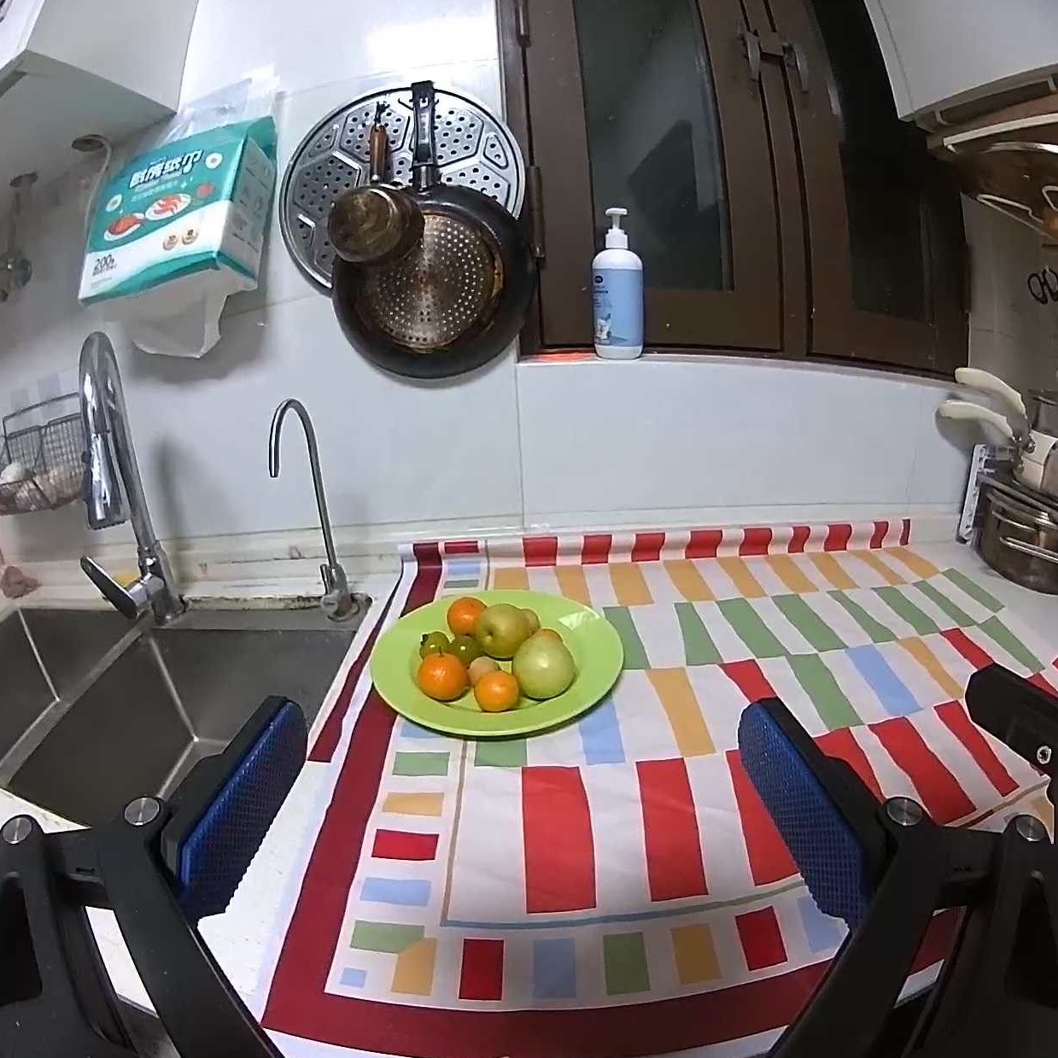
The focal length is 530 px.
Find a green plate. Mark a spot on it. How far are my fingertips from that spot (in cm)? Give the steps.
Where the fingertips would meet: at (522, 688), depth ≈ 13.1 cm
Green plate: at (597, 647), depth ≈ 46.3 cm
Forward = object depth - fingertip depth = 46.3 - 13.1 = 33.2 cm
Right of the fingertips ≈ 6.7 cm
Down from the fingertips ≈ 5.1 cm
Straight-line distance = √(forward² + right² + down²) = √(33.2² + 6.7² + 5.1²) = 34.3 cm
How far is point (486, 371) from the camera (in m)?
0.587
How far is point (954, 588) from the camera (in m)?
0.507
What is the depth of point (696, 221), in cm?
57.6
